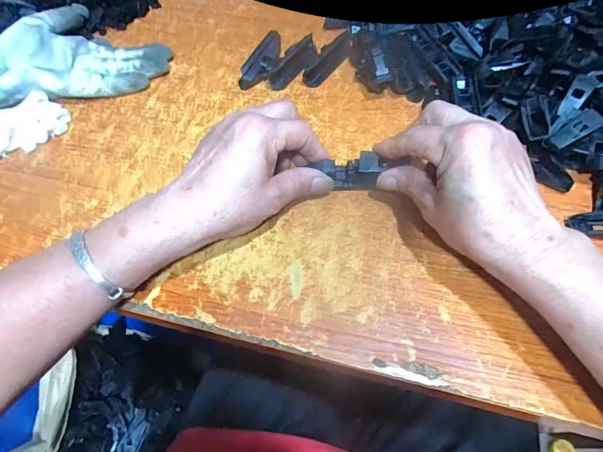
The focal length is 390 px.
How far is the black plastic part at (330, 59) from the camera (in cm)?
39.8
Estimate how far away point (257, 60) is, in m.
0.382
